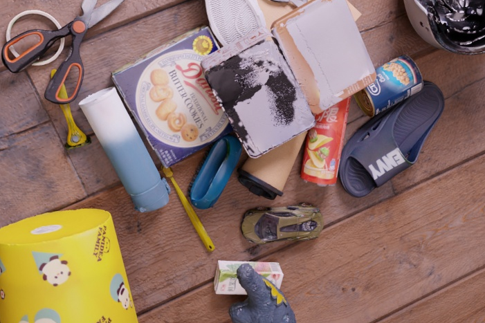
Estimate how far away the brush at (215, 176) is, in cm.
110.9
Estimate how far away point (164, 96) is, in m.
1.052
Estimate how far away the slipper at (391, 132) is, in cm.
119.0
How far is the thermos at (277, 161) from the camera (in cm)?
113.0
